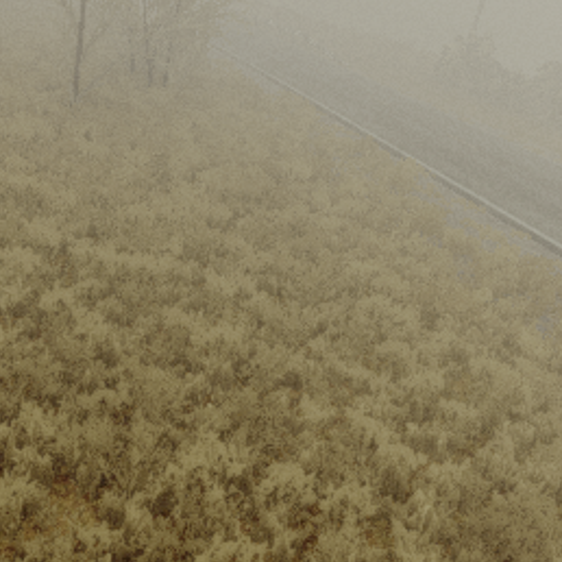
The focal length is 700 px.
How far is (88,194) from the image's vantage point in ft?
40.8

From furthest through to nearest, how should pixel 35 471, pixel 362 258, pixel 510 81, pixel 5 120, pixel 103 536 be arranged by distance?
pixel 510 81 > pixel 5 120 > pixel 362 258 > pixel 35 471 > pixel 103 536

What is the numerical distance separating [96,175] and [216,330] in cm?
610

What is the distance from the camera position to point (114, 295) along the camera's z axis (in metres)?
9.54

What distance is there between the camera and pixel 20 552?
6.10 meters

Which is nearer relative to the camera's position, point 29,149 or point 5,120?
point 29,149

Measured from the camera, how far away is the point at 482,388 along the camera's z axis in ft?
29.1

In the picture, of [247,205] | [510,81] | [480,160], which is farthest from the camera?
[510,81]

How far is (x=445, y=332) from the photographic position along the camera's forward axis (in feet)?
32.6

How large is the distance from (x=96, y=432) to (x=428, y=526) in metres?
3.16

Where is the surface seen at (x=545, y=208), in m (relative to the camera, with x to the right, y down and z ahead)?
(6.91, -1.92, 17.51)

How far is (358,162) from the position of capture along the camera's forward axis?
18.5 metres

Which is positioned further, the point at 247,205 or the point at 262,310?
the point at 247,205

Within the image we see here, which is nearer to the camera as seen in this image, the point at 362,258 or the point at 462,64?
the point at 362,258

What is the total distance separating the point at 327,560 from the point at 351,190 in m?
9.37

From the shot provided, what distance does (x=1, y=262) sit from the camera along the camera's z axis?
9842mm

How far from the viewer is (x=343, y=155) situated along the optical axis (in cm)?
1895

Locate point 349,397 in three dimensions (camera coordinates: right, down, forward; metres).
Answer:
(0.89, 1.35, 8.98)

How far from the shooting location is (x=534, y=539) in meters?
6.48

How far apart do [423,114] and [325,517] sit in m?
22.9

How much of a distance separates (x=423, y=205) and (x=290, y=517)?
9650 mm

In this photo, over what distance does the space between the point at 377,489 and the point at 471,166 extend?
1499 cm

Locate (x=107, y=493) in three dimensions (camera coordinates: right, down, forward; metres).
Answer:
(-1.42, 1.71, 6.61)
